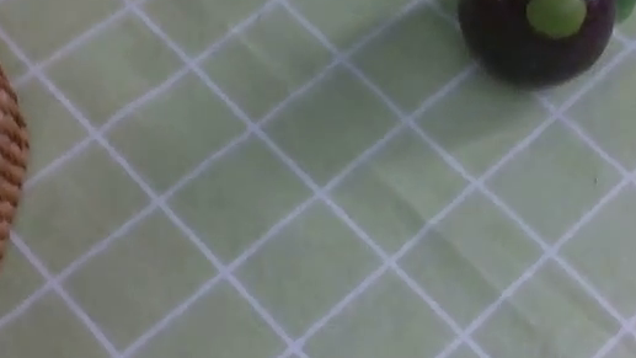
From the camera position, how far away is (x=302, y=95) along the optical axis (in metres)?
0.462

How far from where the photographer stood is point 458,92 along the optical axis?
464 millimetres

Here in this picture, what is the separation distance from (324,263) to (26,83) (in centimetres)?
14.7

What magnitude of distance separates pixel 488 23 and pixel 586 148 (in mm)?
72

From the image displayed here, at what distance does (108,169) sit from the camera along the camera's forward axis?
1.460 feet

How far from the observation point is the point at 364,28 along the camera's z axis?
0.480m

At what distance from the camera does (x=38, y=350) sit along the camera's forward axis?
0.409 m

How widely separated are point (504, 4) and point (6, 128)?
18.8 cm

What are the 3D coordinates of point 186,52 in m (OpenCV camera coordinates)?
(-0.056, -0.054, 0.474)

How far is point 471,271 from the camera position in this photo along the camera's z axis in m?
0.424

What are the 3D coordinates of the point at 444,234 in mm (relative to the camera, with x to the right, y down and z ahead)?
(49, 22, 431)

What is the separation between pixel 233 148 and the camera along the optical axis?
45.0 centimetres

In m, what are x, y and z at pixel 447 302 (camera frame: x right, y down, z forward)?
(0.049, 0.046, 0.417)

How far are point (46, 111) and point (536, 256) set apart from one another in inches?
8.09

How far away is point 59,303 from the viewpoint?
0.418 m

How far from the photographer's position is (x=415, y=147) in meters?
0.451

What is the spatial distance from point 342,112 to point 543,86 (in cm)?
8.3

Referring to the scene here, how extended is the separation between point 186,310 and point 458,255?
10.5 cm
